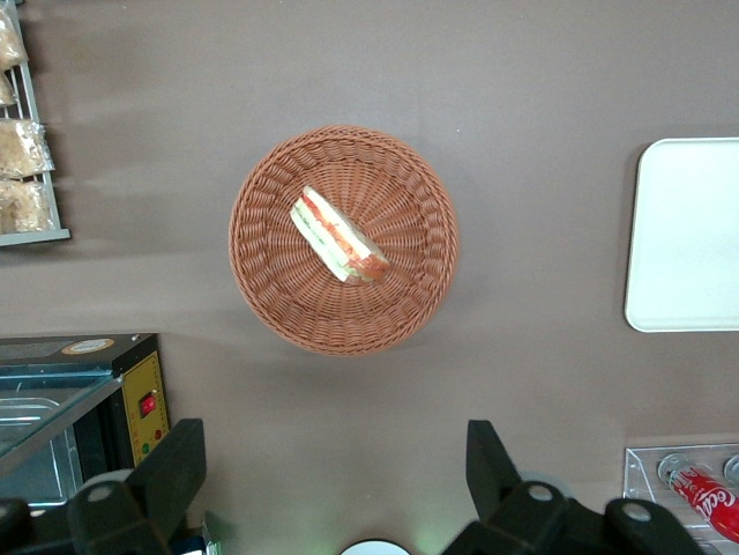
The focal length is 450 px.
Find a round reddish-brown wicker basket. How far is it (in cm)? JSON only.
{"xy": [260, 272], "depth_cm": 61.0}
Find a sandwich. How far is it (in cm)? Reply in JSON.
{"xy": [338, 237], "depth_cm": 52.4}
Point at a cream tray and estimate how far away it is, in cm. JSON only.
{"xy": [688, 237], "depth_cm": 61.6}
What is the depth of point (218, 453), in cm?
69.1
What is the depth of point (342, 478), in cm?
69.6
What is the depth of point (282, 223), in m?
0.611
